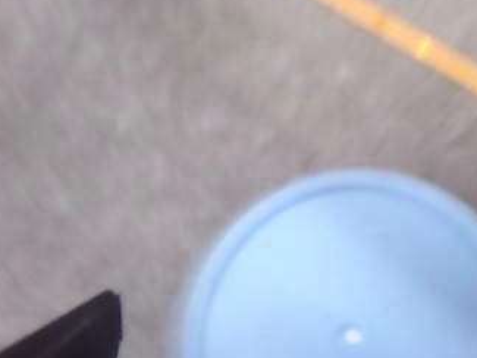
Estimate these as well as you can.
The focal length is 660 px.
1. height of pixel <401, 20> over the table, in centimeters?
0.0 cm
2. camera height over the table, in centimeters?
21.2 cm
